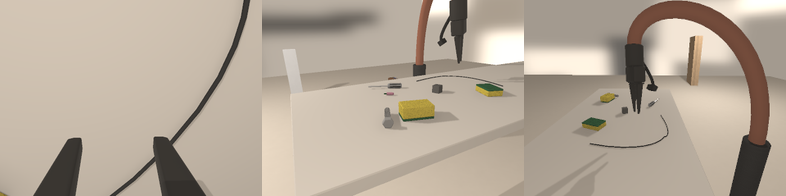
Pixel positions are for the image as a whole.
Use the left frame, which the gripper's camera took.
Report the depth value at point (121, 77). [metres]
About 0.196 m from the camera.

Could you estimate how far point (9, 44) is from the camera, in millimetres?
It's about 164 mm away.

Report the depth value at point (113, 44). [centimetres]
Somewhere near 18.1 cm.

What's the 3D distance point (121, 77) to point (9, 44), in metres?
approx 0.083 m

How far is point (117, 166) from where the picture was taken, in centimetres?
The camera is 25.0 cm from point (117, 166).

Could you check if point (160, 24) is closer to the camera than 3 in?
No.

